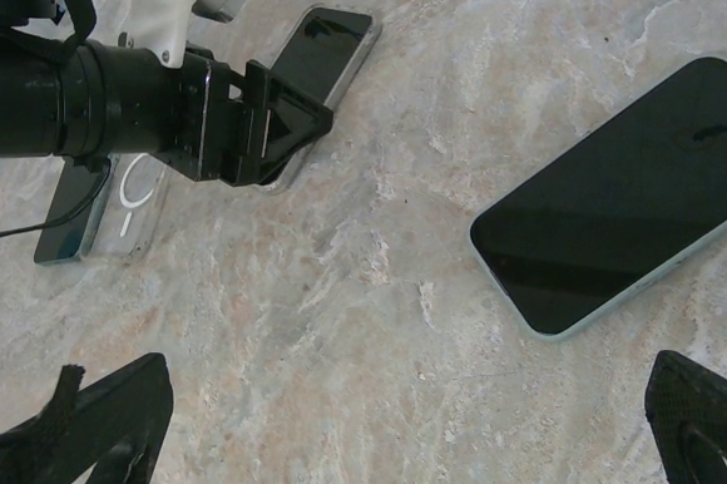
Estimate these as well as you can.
With respect to the gripper tips, the lateral displacement of the phone at column 700, row 152 is 5.1 inches to the right.
The along-axis distance from the fingertips to the phone at column 700, row 152 works out to 5.3 inches.
